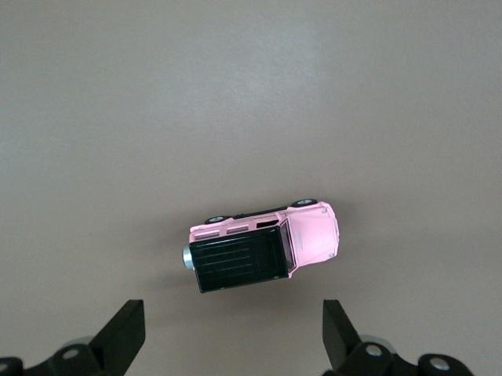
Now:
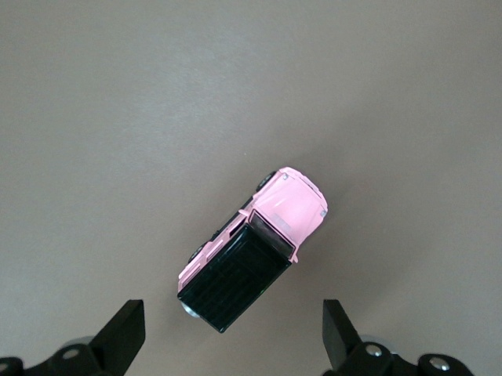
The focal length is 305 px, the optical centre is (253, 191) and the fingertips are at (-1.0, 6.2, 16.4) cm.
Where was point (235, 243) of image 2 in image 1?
[259, 235]
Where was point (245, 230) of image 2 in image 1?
[273, 231]
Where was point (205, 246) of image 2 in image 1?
[228, 219]
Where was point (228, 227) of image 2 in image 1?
[257, 217]
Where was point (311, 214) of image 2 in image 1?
[323, 250]
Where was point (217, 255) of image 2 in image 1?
[240, 235]
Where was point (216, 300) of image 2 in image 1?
[216, 266]
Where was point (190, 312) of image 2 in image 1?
[188, 261]
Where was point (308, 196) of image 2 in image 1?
[330, 236]
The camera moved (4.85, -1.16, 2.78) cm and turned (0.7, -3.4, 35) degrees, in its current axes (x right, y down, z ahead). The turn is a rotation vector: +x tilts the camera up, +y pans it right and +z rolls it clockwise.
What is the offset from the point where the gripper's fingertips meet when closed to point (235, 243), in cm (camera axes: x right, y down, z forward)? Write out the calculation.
Match in image 1: (259, 235)
Lens distortion: small
Without the rotation = (259, 235) rotated by (-0.7, 3.4, -35) degrees = (302, 222)
Parallax in x = 302 − 235 = 67 px
Pixels from centre = 302 − 253 = 49 px
Depth = (focal length × move right − pixels from centre × move ahead) ÷ parallax = (305 × 4.85 − 49 × 2.78) ÷ 67 = (1479.25 − 136.22) ÷ 67 = 1343.03 ÷ 67 = 20.0 cm
Right of the camera = (x − centre x) × depth ÷ focal length = (235 − 253) × 20.0 ÷ 305 = -1.2 cm
Down from the camera = (y − centre y) × depth ÷ focal length = (243 − 191) × 20.0 ÷ 305 = 3.4 cm
Offset = (right, down, depth) − fingertips = (-1.2, 3.4, 20.0) − (-1.0, 6.2, 16.4) = (-0.2, -2.8, 3.6) cm
Between the fingers? no
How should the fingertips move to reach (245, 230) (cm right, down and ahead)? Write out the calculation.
Match in image 1: (273, 231)
Lens distortion: small
Without the rotation = (273, 231) rotated by (-0.7, 3.4, -35) degrees = (311, 211)
Parallax in x = 311 − 245 = 66 px
Pixels from centre = 311 − 253 = 58 px
Depth = (focal length × move right − pixels from centre × move ahead) ÷ parallax = (305 × 4.85 − 58 × 2.78) ÷ 66 = (1479.25 − 161.24) ÷ 66 = 1318.01 ÷ 66 = 20.0 cm
Right of the camera = (x − centre x) × depth ÷ focal length = (245 − 253) × 20.0 ÷ 305 = -0.5 cm
Down from the camera = (y − centre y) × depth ÷ focal length = (230 − 191) × 20.0 ÷ 305 = 2.6 cm
Offset = (right, down, depth) − fingertips = (-0.5, 2.6, 20.0) − (-1.0, 6.2, 16.4) = (0.5, -3.6, 3.6) cm
Between the fingers? no
